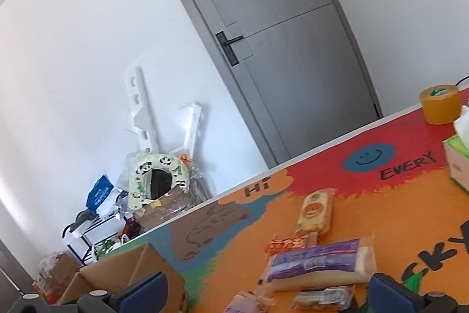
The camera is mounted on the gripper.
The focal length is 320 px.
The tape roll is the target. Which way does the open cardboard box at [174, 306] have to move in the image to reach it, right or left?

right

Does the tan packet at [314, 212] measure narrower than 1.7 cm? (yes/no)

No

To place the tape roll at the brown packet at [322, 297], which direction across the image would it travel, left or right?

left

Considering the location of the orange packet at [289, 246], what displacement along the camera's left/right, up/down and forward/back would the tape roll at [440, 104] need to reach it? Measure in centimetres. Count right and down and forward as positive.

-27.1, 21.7, -9.3

